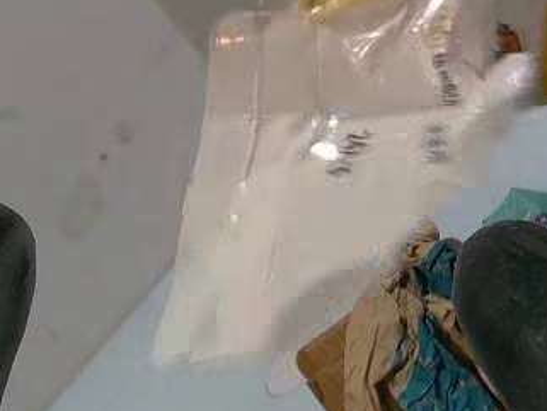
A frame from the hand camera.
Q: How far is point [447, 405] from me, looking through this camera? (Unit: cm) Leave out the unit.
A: 28.9
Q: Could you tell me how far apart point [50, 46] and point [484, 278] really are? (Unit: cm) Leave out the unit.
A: 80.8
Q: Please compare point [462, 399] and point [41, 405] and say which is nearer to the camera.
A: point [462, 399]
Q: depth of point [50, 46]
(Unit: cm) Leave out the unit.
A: 82.1
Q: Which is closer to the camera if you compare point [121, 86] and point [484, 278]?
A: point [484, 278]
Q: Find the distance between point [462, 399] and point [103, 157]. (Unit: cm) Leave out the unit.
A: 63.8
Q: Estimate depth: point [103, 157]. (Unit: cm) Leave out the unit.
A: 83.9
